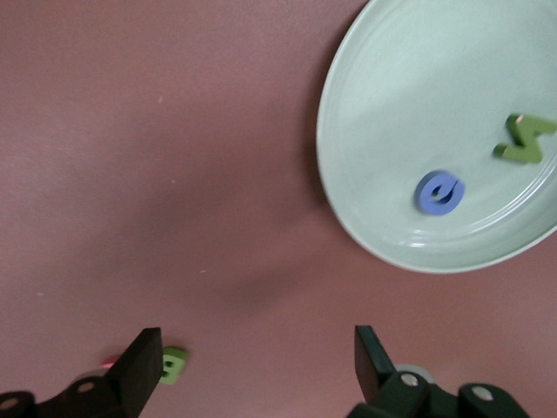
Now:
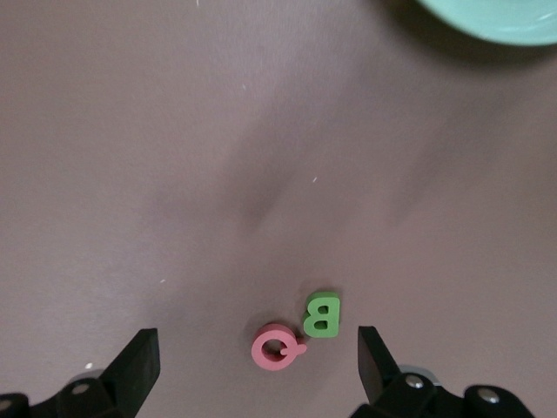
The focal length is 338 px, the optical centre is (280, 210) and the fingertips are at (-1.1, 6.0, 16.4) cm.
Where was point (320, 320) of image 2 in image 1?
[164, 369]
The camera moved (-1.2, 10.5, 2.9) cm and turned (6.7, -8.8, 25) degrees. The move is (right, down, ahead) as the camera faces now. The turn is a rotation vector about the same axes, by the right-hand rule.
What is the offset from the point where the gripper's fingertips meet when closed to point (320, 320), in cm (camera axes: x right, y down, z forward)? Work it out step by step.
Match in image 1: (164, 369)
Lens distortion: small
Corrected for the turn = (164, 369) rotated by (-6.7, 8.8, -25) degrees = (301, 440)
Parallax in y = 440 - 320 = 120 px
Pixels from centre = 440 - 210 = 230 px
Depth = (focal length · move down - pixels from centre · move ahead) / parallax = (338 · 10.5 - 230 · 2.9) / 120 = (3549 - 667) / 120 = 2882 / 120 = 24.0 cm
Right of the camera = (x - centre x) · depth / focal length = (320 - 280) · 24.0 / 338 = 2.8 cm
Down from the camera = (y - centre y) · depth / focal length = (320 - 210) · 24.0 / 338 = 7.8 cm
Offset = (right, down, depth) - fingertips = (2.8, 7.8, 24.0) - (-1.1, 6.0, 16.4) = (3.9, 1.8, 7.6) cm
Is that point where the fingertips would close? no
